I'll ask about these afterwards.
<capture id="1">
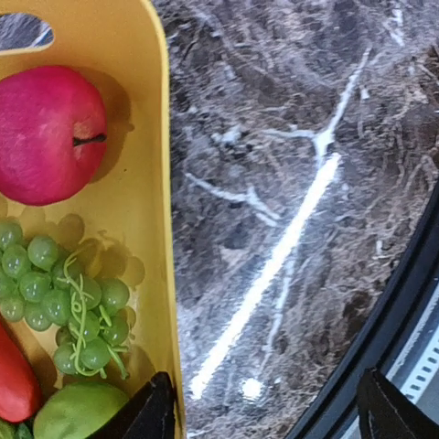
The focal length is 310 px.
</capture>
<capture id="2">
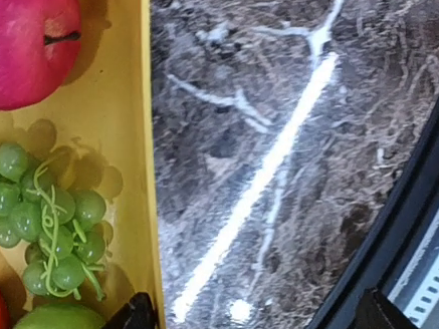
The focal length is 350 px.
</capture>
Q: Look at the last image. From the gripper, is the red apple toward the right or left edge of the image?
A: left
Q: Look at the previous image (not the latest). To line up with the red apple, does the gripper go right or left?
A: left
